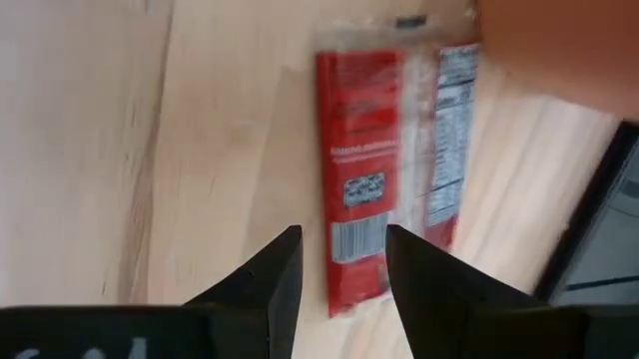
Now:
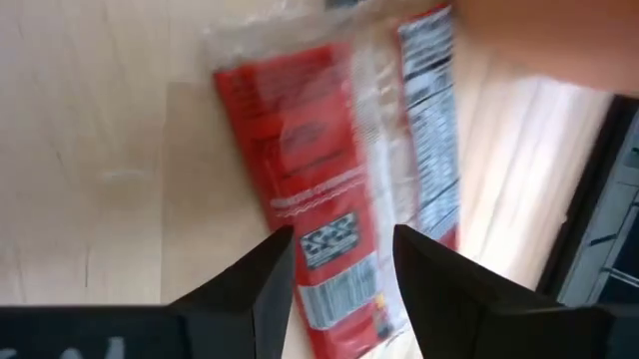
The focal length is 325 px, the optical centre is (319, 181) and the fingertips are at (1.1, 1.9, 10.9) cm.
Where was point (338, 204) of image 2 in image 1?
[376, 164]
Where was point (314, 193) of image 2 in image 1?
[361, 150]
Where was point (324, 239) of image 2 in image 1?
[360, 187]
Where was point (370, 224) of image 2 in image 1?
[394, 187]
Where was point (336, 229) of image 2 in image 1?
[371, 182]
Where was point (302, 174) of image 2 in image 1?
[355, 134]
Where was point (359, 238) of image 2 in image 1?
[384, 195]
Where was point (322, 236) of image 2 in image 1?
[359, 184]
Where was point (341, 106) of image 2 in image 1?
[392, 94]
